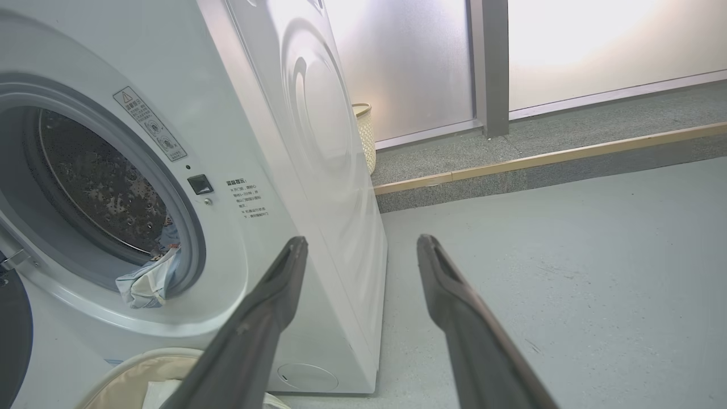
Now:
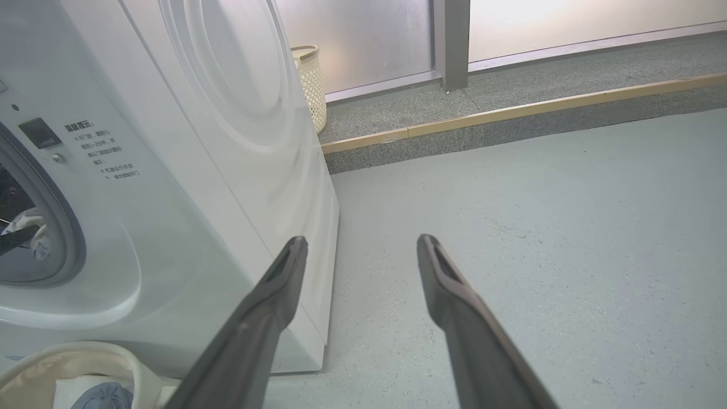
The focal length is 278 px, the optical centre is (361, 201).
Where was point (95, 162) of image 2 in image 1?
[240, 206]
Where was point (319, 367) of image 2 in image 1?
[372, 390]
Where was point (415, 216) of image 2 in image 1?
[460, 254]
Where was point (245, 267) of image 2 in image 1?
[325, 288]
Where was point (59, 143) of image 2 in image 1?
[212, 191]
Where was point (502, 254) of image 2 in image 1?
[550, 294]
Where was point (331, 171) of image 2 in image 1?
[381, 211]
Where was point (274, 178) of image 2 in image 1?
[343, 217]
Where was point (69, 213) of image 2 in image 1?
[201, 240]
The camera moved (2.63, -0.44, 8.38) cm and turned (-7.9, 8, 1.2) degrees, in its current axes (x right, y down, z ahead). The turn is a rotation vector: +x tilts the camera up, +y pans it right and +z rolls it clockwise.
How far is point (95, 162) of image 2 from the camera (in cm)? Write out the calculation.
Match in image 1: (240, 206)
Lens distortion: too large to triangulate
Estimated depth ≈ 21.4 cm
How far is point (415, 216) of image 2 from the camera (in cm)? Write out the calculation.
Match in image 1: (460, 254)
Lens distortion: small
Without the rotation = (460, 254) rotated by (7.9, -8, -1.2) degrees = (417, 212)
Disparity in y = 212 − 216 = -4 px, too small to triangulate
Estimated depth ≈ 78.6 cm
